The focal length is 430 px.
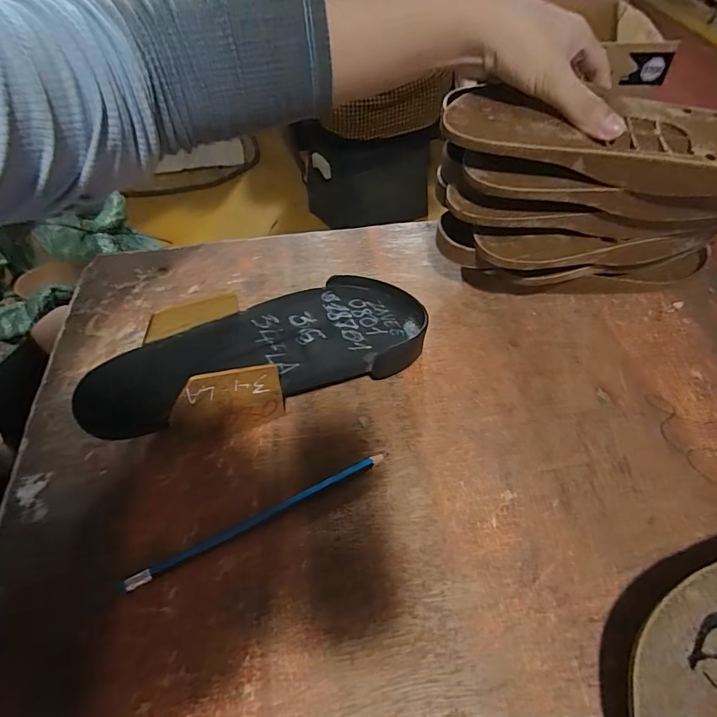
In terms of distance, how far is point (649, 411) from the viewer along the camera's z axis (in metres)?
0.299

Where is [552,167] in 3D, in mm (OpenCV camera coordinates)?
(134, -130, 298)

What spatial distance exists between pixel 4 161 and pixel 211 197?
4.751 ft

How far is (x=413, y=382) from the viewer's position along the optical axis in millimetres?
323

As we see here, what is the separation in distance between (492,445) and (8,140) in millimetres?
312

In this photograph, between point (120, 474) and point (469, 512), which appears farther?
point (120, 474)

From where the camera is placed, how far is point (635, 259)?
35.6cm

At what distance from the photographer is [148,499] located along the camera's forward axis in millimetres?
281

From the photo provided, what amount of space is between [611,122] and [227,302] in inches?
11.39

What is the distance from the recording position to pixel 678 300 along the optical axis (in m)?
0.363

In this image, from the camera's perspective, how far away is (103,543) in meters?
0.264

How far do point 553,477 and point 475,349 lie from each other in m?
0.115

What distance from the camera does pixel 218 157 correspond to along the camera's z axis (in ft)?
5.073

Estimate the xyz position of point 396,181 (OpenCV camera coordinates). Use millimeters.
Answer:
(109, -483, 1219)

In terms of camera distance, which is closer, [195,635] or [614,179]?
[195,635]

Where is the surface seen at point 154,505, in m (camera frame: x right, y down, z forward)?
(-0.132, 0.097, 0.278)

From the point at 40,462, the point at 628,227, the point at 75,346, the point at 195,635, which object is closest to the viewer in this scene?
the point at 195,635

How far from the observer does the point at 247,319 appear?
33.2 cm

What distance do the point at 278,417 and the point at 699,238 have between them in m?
0.381

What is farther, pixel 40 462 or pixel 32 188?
pixel 40 462

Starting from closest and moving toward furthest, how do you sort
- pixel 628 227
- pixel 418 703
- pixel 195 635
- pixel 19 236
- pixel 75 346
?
pixel 418 703 < pixel 195 635 < pixel 628 227 < pixel 75 346 < pixel 19 236

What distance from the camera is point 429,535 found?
253 mm

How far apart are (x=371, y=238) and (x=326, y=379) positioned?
195 mm
